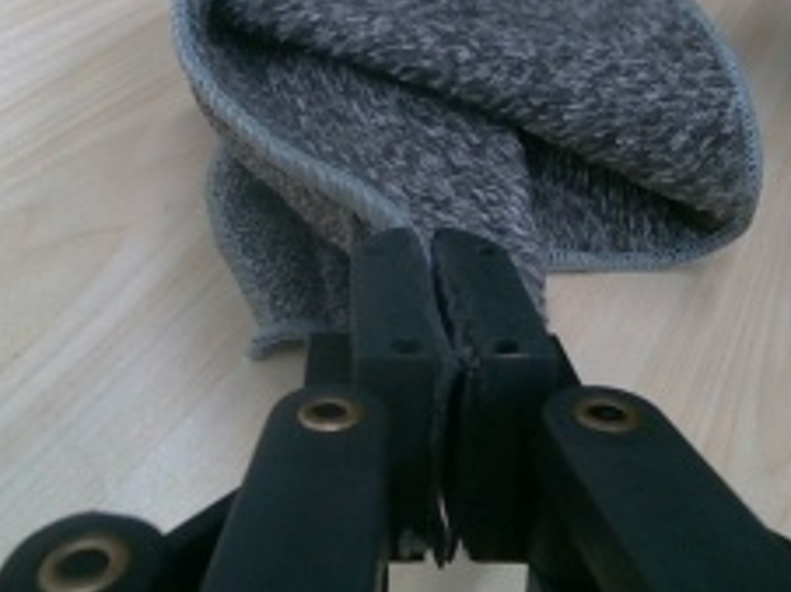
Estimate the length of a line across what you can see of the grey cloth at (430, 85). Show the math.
Real span ≈ 13.3 cm
Opposite edges: (213, 121), (720, 37)
Apparent span = √((720 - 213)² + (121 - 37)²) = 514 px
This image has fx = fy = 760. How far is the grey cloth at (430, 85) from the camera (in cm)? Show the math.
Depth = focal length × real span / apparent span = 760 × 13.3 / 514 = 19.7 cm
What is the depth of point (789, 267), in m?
0.234
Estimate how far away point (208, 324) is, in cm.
18.6
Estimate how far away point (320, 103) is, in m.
0.194
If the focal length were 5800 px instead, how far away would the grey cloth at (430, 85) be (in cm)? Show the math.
Depth = focal length × real span / apparent span = 5800 × 13.3 / 514 = 150.1 cm
